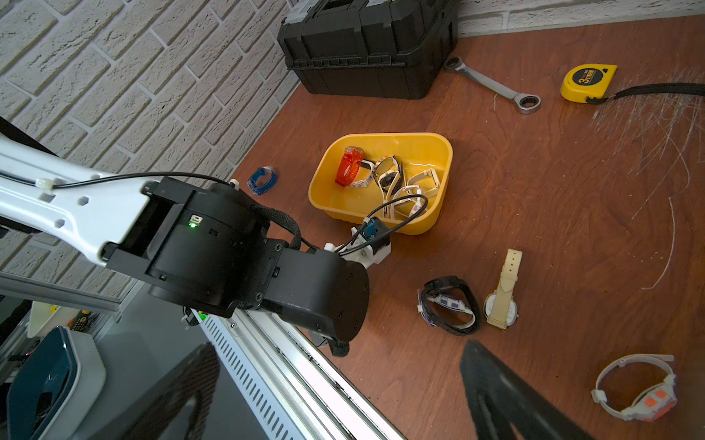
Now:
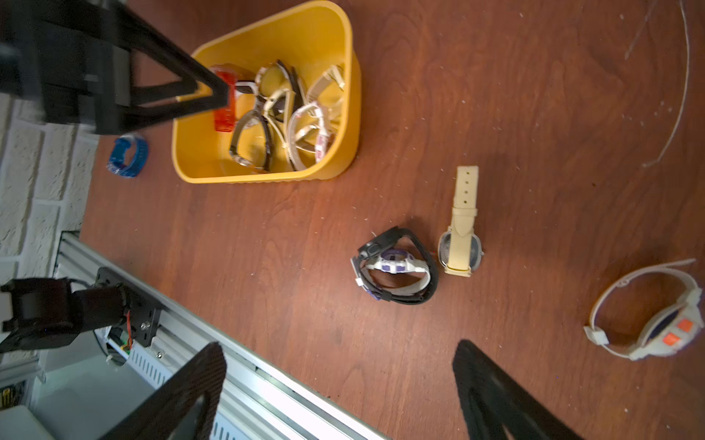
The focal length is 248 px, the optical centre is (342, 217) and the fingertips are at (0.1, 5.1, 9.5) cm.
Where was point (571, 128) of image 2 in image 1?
[591, 251]
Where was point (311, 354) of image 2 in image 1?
[363, 358]
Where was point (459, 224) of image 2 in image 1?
[504, 283]
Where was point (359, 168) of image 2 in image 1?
[433, 235]
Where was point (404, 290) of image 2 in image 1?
[453, 325]
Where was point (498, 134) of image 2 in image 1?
[539, 240]
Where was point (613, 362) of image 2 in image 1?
[613, 424]
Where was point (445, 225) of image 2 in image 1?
[492, 289]
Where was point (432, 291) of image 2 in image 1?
[475, 330]
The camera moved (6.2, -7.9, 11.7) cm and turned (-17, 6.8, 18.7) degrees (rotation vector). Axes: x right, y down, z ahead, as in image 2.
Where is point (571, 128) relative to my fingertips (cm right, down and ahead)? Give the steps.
Same point in image 1: (591, 251)
Lens distortion: small
With the camera's turn undone = (591, 251) rotated by (17, -6.8, -18.7) degrees = (535, 105)
Shift in x = 535 - 571 = -36 px
Pixels from centre = 535 - 342 = 193 px
Depth = (focal length * move right - pixels from centre * move ahead) / shift = (248 * 6.2 - 193 * 11.7) / (-36) = (1537.6 - 2258.1) / (-36) = -720.5 / (-36) = 20.0 cm
Right of the camera ≈ 18.6 cm
Down from the camera ≈ -6.7 cm
Offset = (right, down, depth) - fingertips = (18.6, -6.7, 20.0) - (0.1, 5.1, 9.5) = (18.5, -11.8, 10.5) cm
Is that point where the fingertips would close? no
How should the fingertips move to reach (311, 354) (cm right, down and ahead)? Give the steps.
Same point in image 1: (363, 358)
Lens distortion: small
With the camera's turn undone = (363, 358) rotated by (17, -6.8, -18.7) degrees = (361, 265)
Shift in y = 265 - 354 = -89 px
Pixels from centre = 265 - 217 = 48 px
Depth = (focal length * move down - pixels from centre * move ahead) / shift = (248 * (-7.9) - 48 * 11.7) / (-89) = (-1959.2 - 561.6) / (-89) = -2520.8 / (-89) = 28.3 cm
Right of the camera ≈ -3.5 cm
Down from the camera ≈ 14.6 cm
Offset = (right, down, depth) - fingertips = (-3.5, 14.6, 28.3) - (0.1, 5.1, 9.5) = (-3.6, 9.5, 18.8) cm
Is that point where the fingertips would close? no
